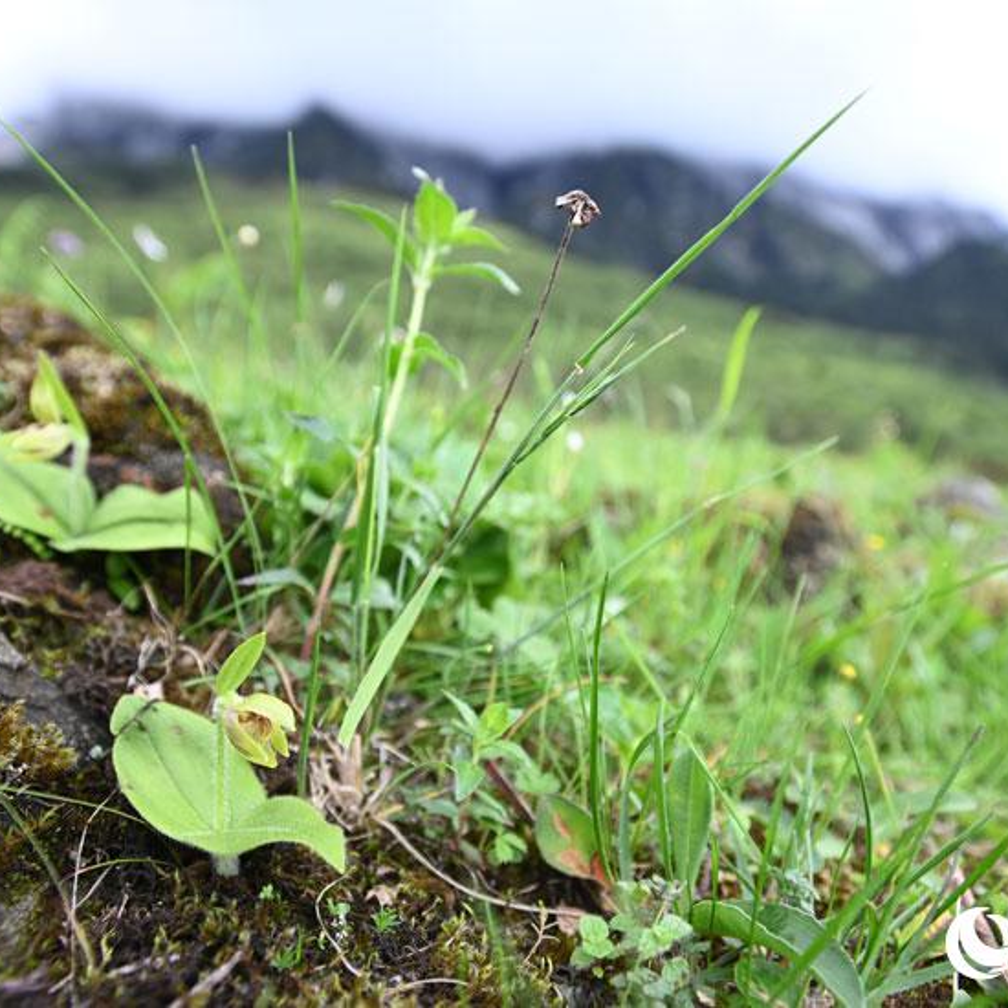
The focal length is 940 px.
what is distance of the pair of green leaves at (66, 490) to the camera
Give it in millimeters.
391 mm
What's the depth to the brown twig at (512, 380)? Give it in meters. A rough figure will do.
0.31 m
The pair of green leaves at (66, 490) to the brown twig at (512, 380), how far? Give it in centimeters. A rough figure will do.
21 cm
